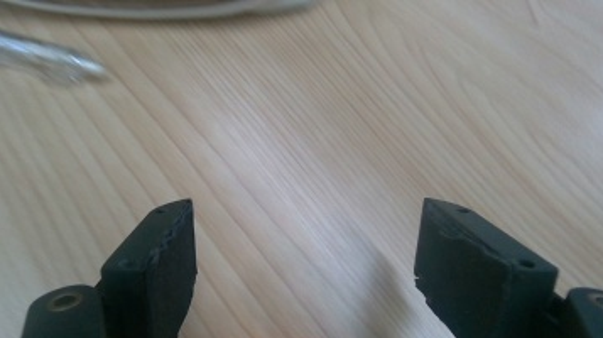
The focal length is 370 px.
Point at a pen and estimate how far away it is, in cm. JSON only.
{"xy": [10, 49], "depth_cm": 16.4}
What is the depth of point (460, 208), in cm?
8.7
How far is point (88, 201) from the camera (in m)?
0.139
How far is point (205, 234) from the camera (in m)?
0.132
